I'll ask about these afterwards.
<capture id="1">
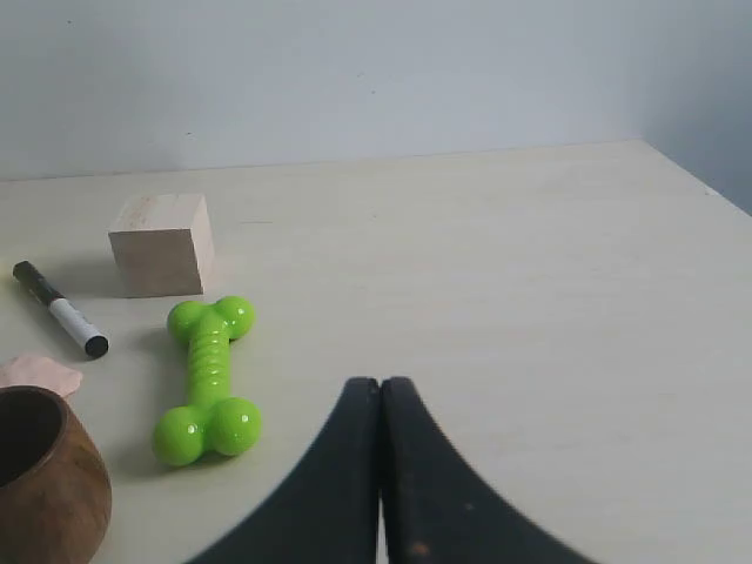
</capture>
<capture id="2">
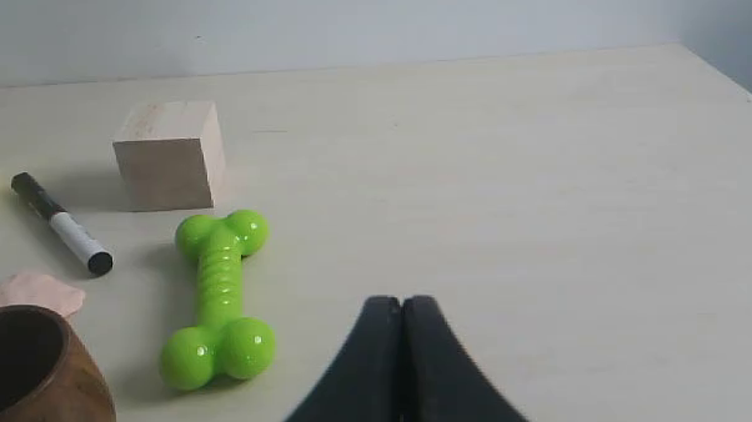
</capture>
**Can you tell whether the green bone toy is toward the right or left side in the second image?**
Left

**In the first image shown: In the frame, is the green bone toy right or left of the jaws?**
Left

